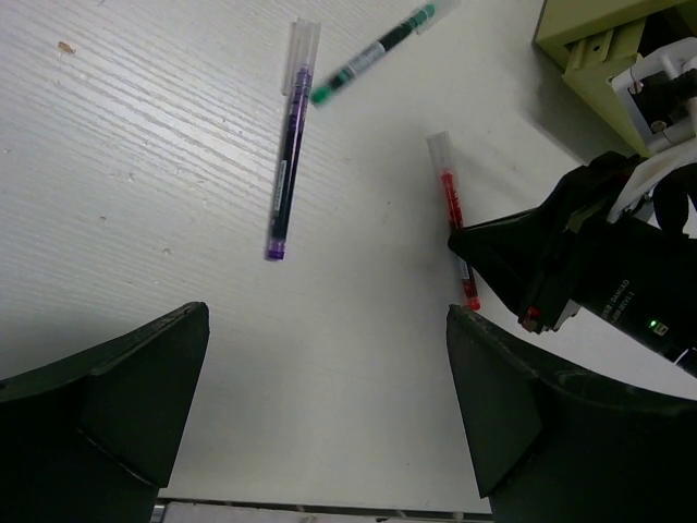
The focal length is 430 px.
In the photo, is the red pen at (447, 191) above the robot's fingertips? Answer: Yes
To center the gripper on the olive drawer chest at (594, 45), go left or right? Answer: Right
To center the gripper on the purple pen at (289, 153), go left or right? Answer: Left
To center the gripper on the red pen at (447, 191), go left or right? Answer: Right
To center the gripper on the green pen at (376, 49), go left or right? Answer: Right
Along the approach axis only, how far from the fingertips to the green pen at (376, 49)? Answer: 20.3 cm
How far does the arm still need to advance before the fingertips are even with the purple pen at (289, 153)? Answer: 12.9 cm
